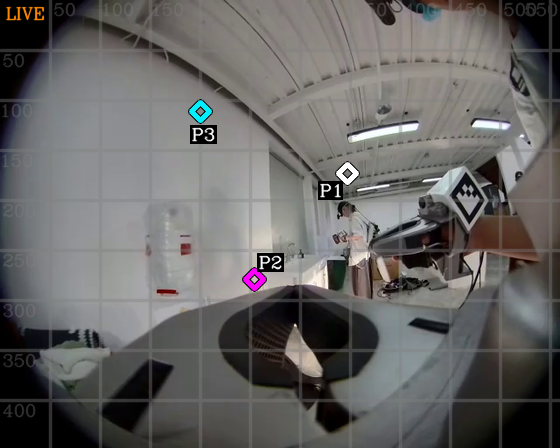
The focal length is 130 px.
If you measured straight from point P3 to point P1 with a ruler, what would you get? about 392 cm
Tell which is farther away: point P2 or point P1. point P1
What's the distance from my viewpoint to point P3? about 86 cm
